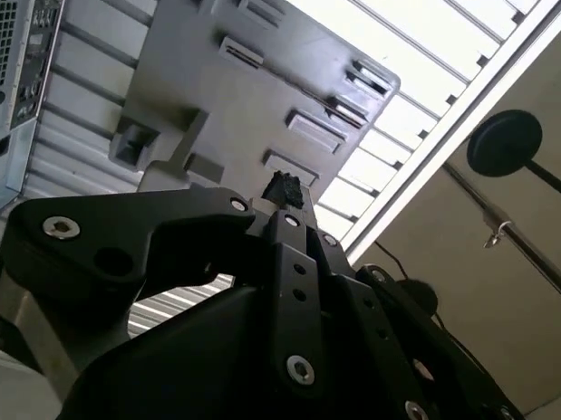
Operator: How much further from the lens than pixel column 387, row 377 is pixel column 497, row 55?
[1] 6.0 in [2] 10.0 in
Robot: [2] 10.0 in
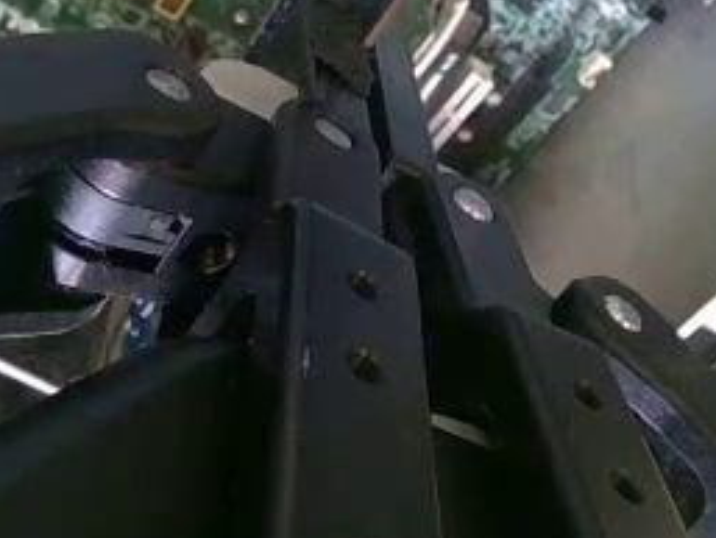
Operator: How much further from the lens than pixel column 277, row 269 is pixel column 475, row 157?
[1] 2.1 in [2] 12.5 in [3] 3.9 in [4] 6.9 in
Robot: [2] 12.5 in
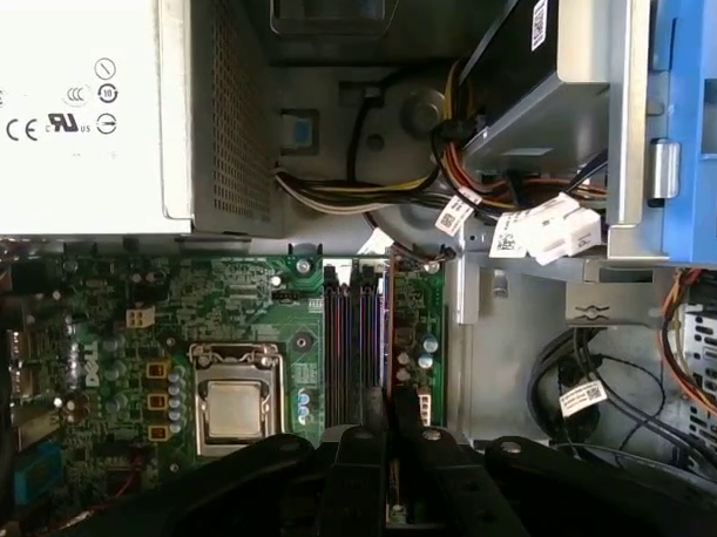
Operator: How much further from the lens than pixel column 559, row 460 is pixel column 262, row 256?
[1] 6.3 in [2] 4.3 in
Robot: [1] 6.3 in
